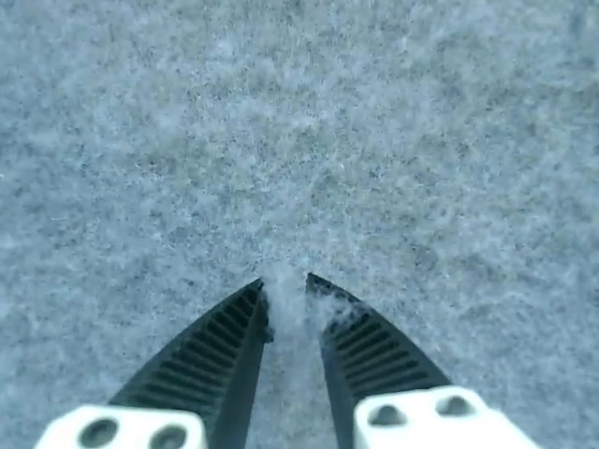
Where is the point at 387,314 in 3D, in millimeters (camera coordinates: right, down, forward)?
(28, 29, 133)

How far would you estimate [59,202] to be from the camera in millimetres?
142

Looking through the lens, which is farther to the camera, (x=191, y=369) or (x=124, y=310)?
(x=124, y=310)

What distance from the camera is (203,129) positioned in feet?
0.47

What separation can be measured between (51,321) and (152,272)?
36mm

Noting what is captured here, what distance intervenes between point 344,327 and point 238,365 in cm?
2.9

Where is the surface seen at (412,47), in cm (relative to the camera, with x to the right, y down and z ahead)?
(3.7, -5.8, 14.1)

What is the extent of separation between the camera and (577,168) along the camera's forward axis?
13.4cm

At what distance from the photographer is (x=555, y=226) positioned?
0.13 metres

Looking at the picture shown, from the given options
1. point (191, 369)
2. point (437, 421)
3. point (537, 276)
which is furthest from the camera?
point (537, 276)

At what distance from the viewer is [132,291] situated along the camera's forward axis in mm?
138

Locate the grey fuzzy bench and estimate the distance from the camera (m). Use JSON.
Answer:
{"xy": [374, 111], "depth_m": 0.140}

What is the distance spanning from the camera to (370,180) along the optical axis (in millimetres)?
137

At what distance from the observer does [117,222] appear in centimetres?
14.0

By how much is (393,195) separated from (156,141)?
81mm

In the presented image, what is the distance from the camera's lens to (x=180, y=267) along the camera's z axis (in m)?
0.14

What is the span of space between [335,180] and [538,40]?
0.08 metres

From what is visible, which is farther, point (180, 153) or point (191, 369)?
point (180, 153)
